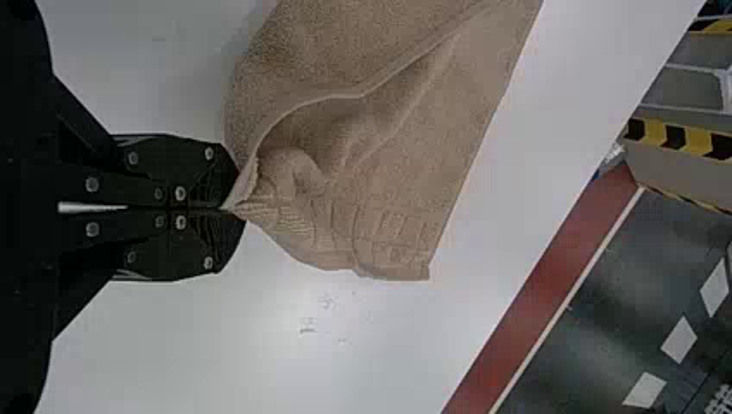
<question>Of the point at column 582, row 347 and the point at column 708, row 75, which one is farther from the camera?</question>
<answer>The point at column 582, row 347.</answer>
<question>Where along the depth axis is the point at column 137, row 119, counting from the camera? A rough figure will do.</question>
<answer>0.2 m.</answer>
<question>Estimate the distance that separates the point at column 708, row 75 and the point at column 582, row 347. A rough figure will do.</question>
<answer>2.5 m.</answer>
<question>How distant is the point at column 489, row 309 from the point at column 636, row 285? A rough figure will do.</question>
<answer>3.9 m.</answer>
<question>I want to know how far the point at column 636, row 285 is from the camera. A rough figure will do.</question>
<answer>3.5 m.</answer>
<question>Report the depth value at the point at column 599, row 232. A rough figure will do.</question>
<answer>2.6 m.</answer>
